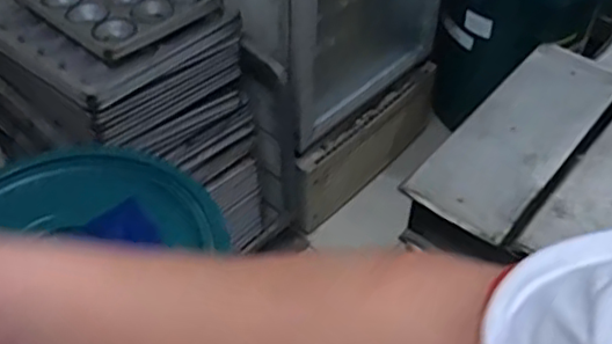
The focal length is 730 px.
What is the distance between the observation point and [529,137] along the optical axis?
925 millimetres

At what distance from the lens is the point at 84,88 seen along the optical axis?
125.6 cm

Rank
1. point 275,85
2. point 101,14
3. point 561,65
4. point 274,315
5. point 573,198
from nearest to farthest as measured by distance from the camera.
point 274,315 → point 573,198 → point 561,65 → point 101,14 → point 275,85

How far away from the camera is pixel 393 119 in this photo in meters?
1.968

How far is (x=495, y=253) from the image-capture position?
32.53 inches

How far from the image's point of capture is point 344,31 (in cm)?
173.8

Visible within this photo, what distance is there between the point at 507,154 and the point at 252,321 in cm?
64.5

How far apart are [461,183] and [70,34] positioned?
0.830m

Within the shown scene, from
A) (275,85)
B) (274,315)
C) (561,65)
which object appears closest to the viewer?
(274,315)

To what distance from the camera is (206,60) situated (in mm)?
1435

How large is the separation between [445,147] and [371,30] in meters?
0.974

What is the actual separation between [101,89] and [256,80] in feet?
1.379

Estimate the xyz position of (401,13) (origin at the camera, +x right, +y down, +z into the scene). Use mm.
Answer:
(253, -421, 1901)

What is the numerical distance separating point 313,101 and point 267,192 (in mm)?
256

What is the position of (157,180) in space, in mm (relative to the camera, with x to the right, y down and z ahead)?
(-219, 11, 1081)

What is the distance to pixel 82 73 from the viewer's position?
1285mm

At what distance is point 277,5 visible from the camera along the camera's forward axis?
1441mm

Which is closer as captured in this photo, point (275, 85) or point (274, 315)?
point (274, 315)

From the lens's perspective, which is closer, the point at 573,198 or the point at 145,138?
the point at 573,198

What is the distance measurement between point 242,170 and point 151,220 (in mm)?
581

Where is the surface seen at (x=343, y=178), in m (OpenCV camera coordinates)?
(0.093, 0.017, 1.785)

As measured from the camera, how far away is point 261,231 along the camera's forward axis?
169.3cm
